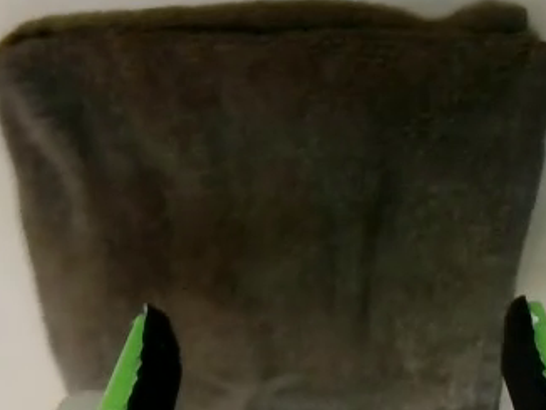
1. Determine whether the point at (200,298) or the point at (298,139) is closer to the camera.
the point at (298,139)
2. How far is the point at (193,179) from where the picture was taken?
6.9 inches
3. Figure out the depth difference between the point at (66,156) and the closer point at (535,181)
1.0 inches
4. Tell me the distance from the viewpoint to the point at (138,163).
6.9 inches
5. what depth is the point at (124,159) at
6.9 inches
